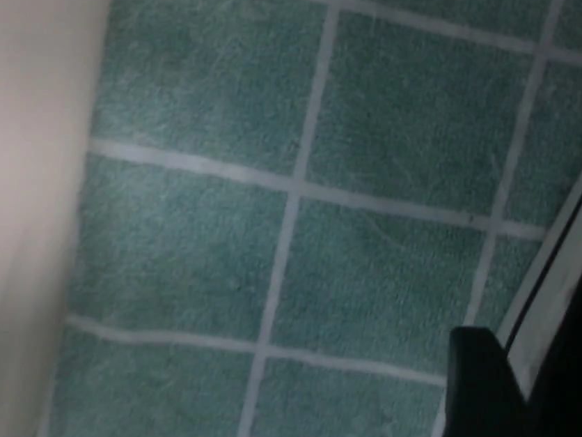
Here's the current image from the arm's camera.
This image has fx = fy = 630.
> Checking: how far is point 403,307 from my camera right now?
roughly 146 mm
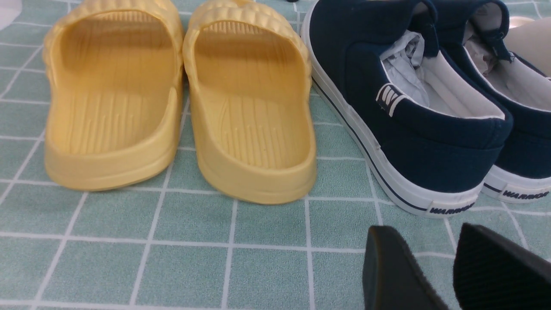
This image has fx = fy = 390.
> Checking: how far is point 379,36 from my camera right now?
roughly 301 mm
